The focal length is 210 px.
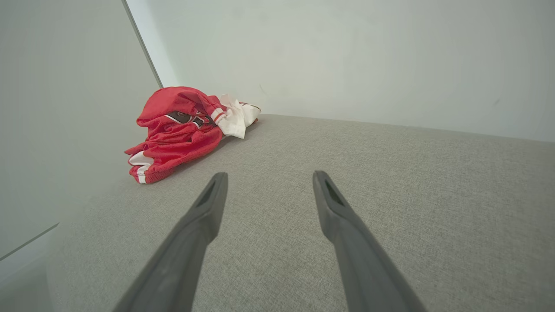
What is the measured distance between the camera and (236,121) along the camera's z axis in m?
0.399

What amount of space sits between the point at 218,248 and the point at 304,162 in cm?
15.0

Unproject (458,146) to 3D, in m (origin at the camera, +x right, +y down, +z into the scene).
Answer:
(0.216, -0.032, 0.248)

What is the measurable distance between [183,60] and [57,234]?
2.689ft

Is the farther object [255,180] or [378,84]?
[378,84]

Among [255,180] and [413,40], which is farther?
[413,40]

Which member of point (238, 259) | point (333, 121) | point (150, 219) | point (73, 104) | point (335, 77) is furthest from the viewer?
point (73, 104)

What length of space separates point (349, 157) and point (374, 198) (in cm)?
8.1

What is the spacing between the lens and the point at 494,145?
0.773 feet

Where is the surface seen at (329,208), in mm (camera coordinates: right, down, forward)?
(21, 14, 86)

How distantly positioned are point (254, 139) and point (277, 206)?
0.192 m

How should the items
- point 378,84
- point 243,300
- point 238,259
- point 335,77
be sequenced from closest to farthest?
point 243,300, point 238,259, point 378,84, point 335,77

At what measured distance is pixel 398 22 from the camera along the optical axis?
1.325 ft

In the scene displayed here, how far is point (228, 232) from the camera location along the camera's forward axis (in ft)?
0.711

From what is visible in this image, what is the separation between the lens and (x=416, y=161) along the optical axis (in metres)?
0.236

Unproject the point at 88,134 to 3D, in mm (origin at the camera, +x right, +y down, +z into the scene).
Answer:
(-752, -153, 810)

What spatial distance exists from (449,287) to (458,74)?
43.1 centimetres

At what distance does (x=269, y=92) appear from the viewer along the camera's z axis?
69.8 cm

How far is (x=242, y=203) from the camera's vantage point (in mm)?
246

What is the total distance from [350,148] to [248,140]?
0.618 feet

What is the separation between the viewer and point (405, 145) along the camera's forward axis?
0.884 ft

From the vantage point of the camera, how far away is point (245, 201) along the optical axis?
0.247 m

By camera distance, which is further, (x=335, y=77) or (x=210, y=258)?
(x=335, y=77)
